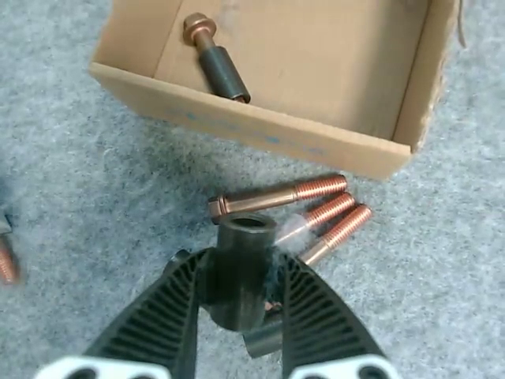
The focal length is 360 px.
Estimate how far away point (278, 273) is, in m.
0.114
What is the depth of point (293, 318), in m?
0.093
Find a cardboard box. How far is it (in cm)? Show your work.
Location: (237, 122)
Edge pixels: (108, 89), (436, 89)
Size in the image = 436 - 108 = 328 px
Actual size: about 15.3 cm
Distance from the camera = focal length * actual size / size in the image = 360 * 15.3 / 328 = 16.8 cm
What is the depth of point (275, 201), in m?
0.191
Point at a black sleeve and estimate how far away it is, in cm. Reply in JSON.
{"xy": [237, 253], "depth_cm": 11.2}
